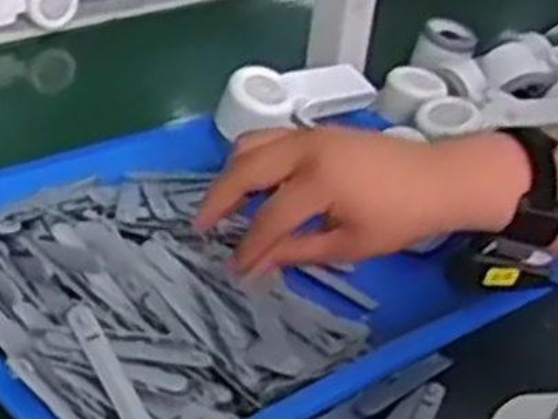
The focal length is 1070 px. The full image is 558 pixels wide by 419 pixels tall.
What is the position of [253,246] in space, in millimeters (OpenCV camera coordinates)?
(-17, 25, 704)

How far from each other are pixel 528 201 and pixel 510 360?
175 mm

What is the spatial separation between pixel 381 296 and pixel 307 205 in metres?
0.134

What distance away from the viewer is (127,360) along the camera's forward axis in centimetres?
61.0

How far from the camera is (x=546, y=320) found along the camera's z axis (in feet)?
2.615

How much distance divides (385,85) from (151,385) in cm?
52.6

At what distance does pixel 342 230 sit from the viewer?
0.667 meters

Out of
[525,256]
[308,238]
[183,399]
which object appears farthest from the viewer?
[525,256]

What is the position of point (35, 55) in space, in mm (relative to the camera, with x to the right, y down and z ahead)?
(-275, -173, 1204)

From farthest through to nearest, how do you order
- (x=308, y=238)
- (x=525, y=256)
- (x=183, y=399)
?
(x=525, y=256) > (x=308, y=238) > (x=183, y=399)

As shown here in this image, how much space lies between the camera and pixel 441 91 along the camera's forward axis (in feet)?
3.453

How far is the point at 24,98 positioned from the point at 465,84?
1.594 feet

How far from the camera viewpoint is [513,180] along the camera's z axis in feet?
2.323

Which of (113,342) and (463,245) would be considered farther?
(463,245)

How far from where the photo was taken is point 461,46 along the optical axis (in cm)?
119.7

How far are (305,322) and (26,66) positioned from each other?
60.2 cm

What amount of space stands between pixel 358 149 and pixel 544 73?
1.671ft

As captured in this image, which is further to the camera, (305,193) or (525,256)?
(525,256)

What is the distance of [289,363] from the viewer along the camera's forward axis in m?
0.681

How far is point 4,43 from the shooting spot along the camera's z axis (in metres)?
1.182

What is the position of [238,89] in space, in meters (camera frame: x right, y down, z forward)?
(-0.034, -0.099, 0.894)

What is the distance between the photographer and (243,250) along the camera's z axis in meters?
0.711

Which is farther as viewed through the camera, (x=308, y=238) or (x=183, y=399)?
(x=308, y=238)
